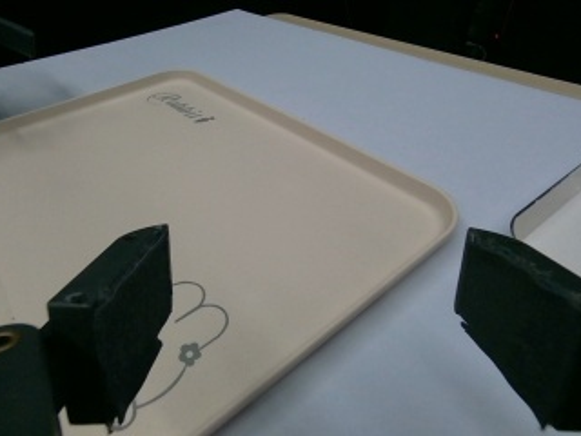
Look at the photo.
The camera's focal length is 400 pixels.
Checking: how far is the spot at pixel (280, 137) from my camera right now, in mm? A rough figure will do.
347 millimetres.
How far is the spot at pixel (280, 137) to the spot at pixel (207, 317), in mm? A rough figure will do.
189 millimetres.
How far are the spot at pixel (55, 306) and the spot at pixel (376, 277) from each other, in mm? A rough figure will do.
186 millimetres.
